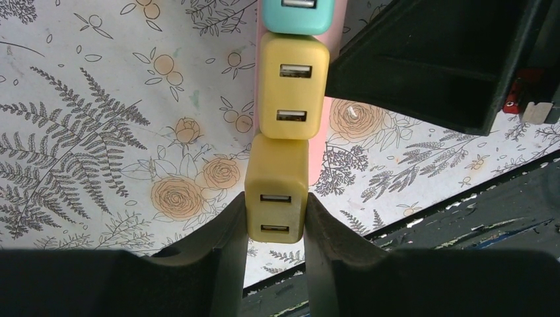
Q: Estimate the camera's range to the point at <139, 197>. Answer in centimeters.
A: Around 21.5 cm
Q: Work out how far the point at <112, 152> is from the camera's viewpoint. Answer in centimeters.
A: Around 19.7 cm
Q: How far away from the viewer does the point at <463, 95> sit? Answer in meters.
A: Around 0.116 m
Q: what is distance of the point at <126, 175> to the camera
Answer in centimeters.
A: Around 20.6 cm
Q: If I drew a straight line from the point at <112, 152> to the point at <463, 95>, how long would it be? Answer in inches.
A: Around 8.3 in
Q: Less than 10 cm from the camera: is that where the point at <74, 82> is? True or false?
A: False
